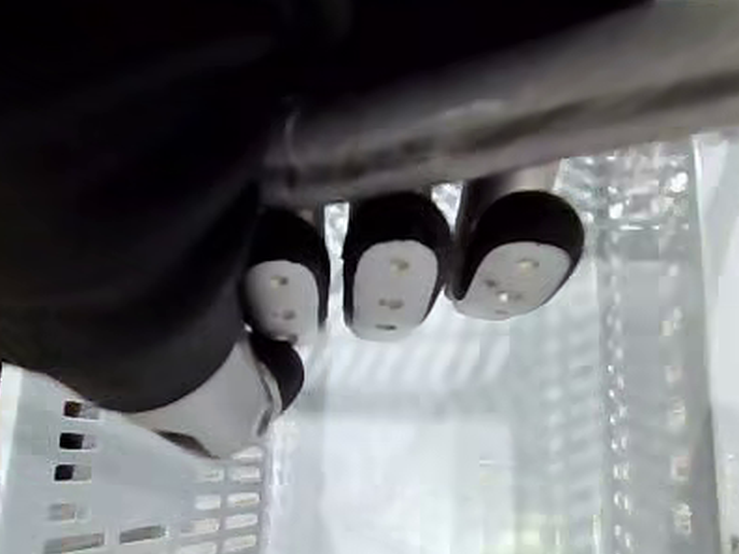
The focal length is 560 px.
camera to the point at 237,355 distance pls
I need it in mm.
About 87 millimetres.
Give me the range from the camera to the point at 534,370. I need it in mm.
About 333 millimetres.
Who's closer to the camera, the point at 191,439 or the point at 564,375?
The point at 191,439.
How far away does the point at 146,286 sit from the point where this was shot in mm?
About 59 millimetres.
I'd like the distance from the camera to the point at 456,433. I need it in mm.
About 331 millimetres.
